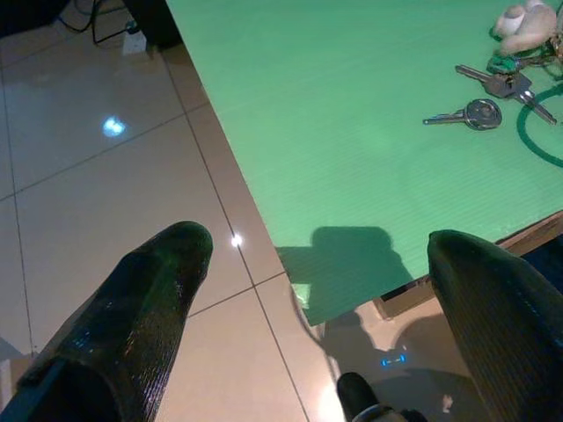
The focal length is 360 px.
Which one is deeper in the image, the spot at (x=138, y=50) or the spot at (x=361, y=323)? Reply in plain English. -> My answer is the spot at (x=138, y=50).
From the camera's point of view, is the spot at (x=216, y=88) more than 5.6 inches away? -> yes
what depth is the spot at (x=266, y=152) at
Reply in plain English. -> Looks like 10.1 inches.
